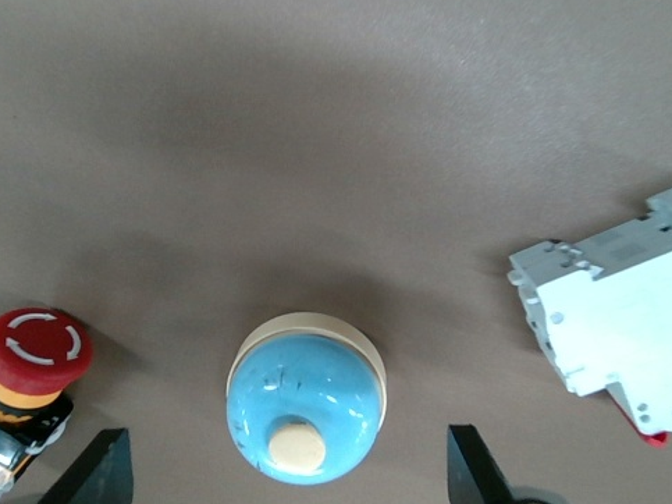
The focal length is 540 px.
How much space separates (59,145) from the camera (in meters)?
0.20

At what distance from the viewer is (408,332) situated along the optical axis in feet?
0.70

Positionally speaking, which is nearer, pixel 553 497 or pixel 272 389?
pixel 272 389

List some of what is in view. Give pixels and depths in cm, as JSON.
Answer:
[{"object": "red emergency button", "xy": [22, 378], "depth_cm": 19.0}, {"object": "white circuit breaker", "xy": [656, 315], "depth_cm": 16.9}]

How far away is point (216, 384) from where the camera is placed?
0.738 feet

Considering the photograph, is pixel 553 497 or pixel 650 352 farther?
pixel 553 497

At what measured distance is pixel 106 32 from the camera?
18.6 centimetres

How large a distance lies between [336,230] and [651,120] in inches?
4.54

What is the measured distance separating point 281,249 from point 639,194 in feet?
0.43

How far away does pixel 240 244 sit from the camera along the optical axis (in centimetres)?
20.6

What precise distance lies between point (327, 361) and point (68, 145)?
0.12 meters

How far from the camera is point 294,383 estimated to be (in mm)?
187

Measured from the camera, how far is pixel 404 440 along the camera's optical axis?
227mm

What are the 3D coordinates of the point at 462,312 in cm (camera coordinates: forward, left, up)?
(20.9, -4.9, -2.3)

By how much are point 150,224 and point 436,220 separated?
0.11m

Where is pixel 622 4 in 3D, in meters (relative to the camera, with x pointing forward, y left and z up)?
(0.173, -0.093, 0.080)

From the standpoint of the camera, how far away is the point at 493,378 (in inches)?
8.50
